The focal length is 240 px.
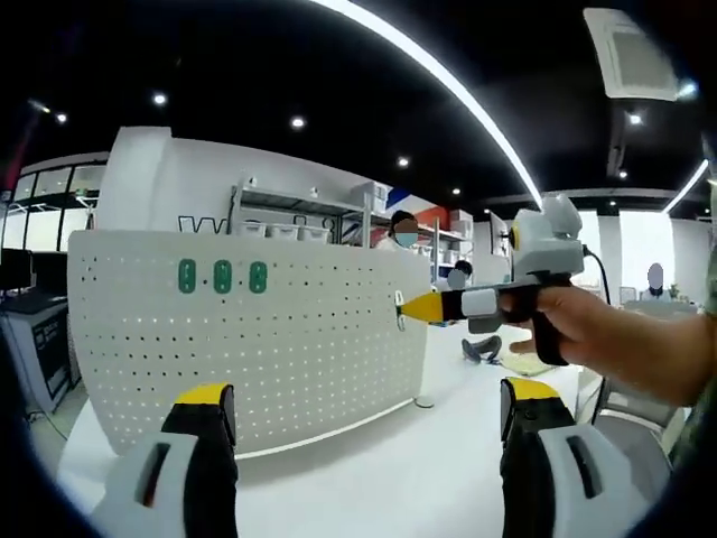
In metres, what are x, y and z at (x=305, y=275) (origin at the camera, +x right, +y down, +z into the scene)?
(-0.092, 0.001, 0.359)

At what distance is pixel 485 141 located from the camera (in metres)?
2.763

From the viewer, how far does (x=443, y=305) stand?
0.655 feet

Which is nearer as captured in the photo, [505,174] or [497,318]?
[497,318]

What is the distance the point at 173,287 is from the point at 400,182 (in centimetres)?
430.1

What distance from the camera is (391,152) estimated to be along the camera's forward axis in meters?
3.295

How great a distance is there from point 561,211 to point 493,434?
17.97 inches

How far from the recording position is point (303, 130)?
2.603 meters

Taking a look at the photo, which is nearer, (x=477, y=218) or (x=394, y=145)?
(x=394, y=145)

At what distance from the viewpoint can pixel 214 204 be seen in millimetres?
2207

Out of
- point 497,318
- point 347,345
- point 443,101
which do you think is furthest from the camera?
point 443,101

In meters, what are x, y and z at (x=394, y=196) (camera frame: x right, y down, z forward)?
(0.540, -1.382, 4.040)

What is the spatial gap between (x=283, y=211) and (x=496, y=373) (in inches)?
109.35

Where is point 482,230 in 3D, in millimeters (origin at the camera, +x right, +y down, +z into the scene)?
(2966, -1113, 5387)

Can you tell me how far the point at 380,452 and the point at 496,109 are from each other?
10.554ft

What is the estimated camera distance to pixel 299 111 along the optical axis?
227.0cm

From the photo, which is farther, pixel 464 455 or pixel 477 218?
pixel 477 218

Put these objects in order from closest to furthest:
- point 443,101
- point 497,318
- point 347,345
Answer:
point 497,318 → point 347,345 → point 443,101

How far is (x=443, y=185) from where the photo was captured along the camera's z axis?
171.15 inches

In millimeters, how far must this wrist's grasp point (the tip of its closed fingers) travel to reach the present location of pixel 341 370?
312

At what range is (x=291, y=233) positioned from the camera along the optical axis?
2246 millimetres

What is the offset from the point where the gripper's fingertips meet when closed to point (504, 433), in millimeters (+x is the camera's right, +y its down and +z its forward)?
(61, 16, -55)

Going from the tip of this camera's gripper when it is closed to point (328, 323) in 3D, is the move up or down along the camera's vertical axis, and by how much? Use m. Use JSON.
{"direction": "down", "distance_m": 0.031}

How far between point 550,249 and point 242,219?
2.815 metres

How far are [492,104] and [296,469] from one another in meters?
3.252

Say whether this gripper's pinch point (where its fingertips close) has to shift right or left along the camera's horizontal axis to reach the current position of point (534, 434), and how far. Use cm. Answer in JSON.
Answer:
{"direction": "right", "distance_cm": 6.1}

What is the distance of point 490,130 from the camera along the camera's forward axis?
1866mm
